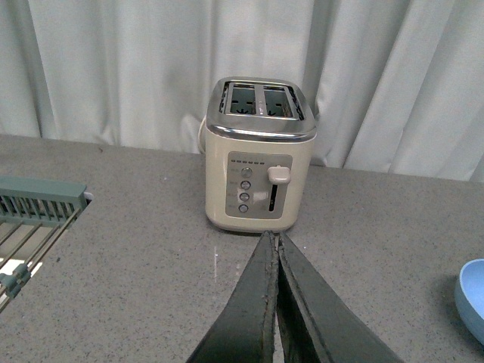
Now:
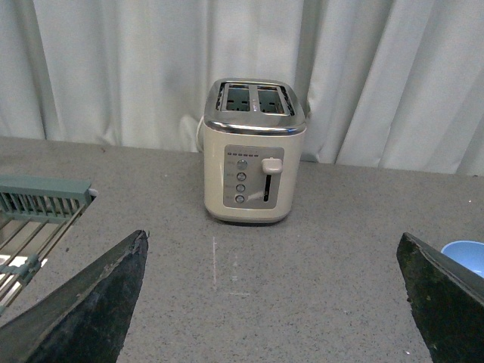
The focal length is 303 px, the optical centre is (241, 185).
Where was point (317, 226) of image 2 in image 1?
[324, 237]
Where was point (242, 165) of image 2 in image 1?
[246, 173]
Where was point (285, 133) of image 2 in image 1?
[294, 140]
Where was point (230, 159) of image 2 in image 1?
[233, 167]
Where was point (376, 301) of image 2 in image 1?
[389, 323]
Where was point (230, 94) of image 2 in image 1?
[234, 94]
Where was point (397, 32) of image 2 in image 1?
[415, 30]
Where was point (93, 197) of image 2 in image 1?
[88, 200]
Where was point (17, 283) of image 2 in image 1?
[4, 295]
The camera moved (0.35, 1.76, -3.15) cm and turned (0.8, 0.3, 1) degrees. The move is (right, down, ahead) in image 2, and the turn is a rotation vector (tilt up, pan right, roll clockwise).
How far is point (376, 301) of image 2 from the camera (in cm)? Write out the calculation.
In image 1: (389, 323)
Lens distortion: small
With the camera's turn undone = (389, 323) rotated by (-0.8, -0.3, -1) degrees = (390, 325)
Disparity in y = 325 - 301 = 24 px
Pixels from centre = 325 - 185 = 140 px
Depth = (focal length * move down - pixels from centre * move ahead) / disparity = (303 * 1.76 - 140 * (-3.15)) / 24 = (533.28 - (-441)) / 24 = 974.28 / 24 = 40.6 cm
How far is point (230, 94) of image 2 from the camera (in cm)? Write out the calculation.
In image 1: (234, 94)
Lens distortion: small
With the camera's turn undone = (234, 94) rotated by (-0.8, -0.3, -1) degrees = (231, 99)
Disparity in y = 99 - 94 = 5 px, too small to triangulate
Depth ≈ 53.3 cm
